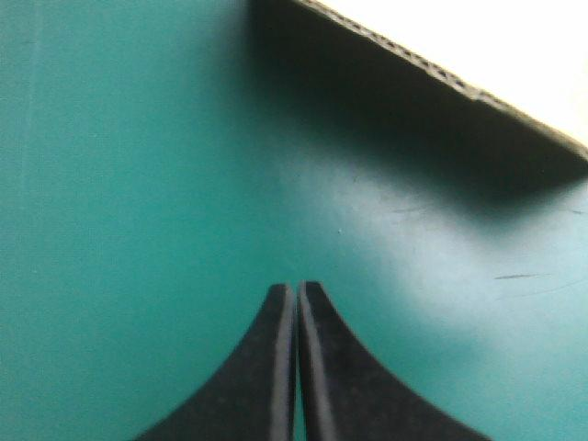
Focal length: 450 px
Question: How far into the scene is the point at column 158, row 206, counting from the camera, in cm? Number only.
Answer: 19.5

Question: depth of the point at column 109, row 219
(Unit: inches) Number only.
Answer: 7.8

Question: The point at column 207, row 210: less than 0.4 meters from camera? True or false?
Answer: true

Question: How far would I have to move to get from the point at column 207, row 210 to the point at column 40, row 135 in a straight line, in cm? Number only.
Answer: 8.7

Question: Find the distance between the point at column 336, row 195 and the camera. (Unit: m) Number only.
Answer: 0.182

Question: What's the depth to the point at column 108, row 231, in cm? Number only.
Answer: 19.8

